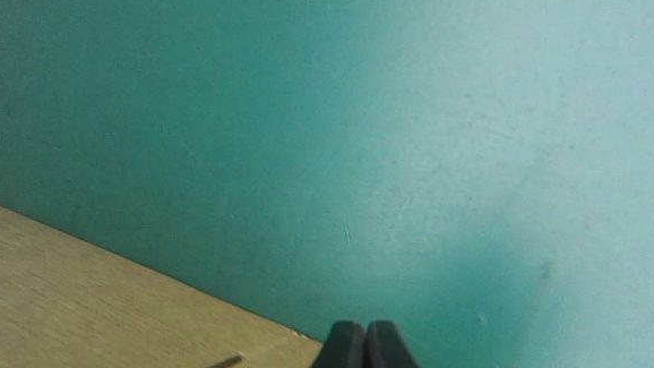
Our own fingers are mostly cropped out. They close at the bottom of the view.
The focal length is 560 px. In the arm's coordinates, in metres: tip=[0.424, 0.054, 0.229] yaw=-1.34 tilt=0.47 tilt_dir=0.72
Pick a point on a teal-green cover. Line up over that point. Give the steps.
Teal-green cover: at (467, 156)
Where the gripper would land: (432, 298)
Gap right in the image ≈ 0.016 m
Gap up in the image ≈ 0.069 m
Image right, in the arm's axes = (cos(yaw), sin(yaw)) = (cos(-1.34), sin(-1.34)) = (0.229, -0.973)
Image up, in the arm's axes = (-sin(yaw), cos(yaw)) = (0.973, 0.229)
Move = gap right * image right + gap up * image up = 0.016 * (0.229, -0.973) + 0.069 * (0.973, 0.229) = (0.071, 0.000) m
New position = tip + move = (0.424, 0.054) + (0.071, 0.000) = (0.495, 0.054) m
Length of the move = sqrt(0.071^2 + 0.000^2) = 0.071 m
Lined up to begin with (within 0.02 m)? 0.071 >= 0.02, so no
